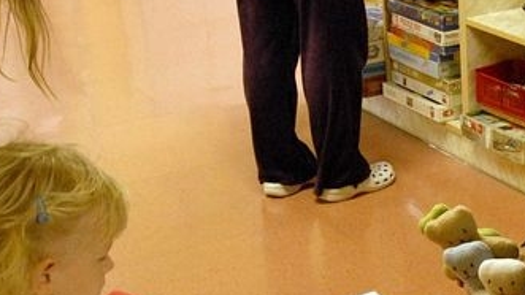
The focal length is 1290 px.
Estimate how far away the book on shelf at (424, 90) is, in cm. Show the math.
Edges: (388, 79), (461, 96)
Real size: about 28.0 cm
Size in the image = sqrt((461 - 388)^2 + (96 - 79)^2) = 75 px
Depth = focal length * real size / size in the image = 1290 * 28.0 / 75 = 481.6 cm
